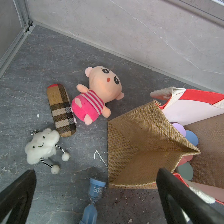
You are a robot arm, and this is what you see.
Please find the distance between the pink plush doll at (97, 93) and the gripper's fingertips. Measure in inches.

11.5 inches

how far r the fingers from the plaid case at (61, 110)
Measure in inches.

11.5 inches

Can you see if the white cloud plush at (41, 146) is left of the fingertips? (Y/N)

Y

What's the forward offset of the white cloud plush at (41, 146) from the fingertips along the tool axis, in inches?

7.2 inches

